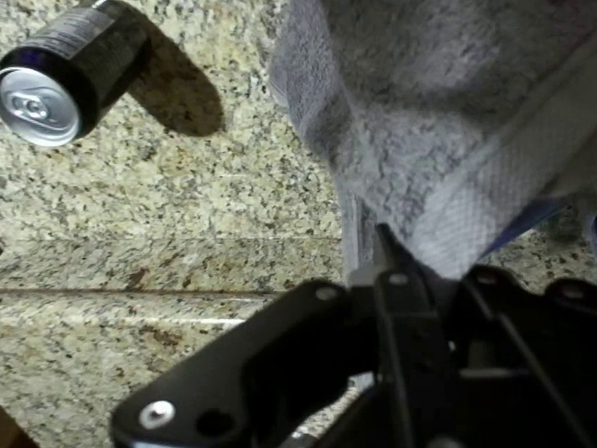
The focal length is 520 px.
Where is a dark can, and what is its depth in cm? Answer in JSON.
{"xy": [59, 73], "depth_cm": 31.2}
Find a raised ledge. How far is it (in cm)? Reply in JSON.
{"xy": [103, 307], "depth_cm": 47.5}
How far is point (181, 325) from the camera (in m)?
0.46
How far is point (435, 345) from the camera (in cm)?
9.5
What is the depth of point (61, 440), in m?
0.62
